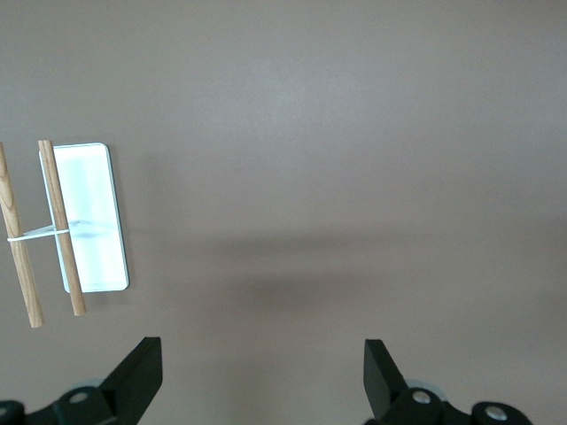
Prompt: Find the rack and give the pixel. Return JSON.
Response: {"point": [89, 221]}

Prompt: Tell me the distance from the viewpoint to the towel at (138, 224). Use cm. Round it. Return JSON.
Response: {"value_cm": null}

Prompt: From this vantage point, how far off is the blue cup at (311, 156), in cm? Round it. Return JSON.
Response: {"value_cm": null}

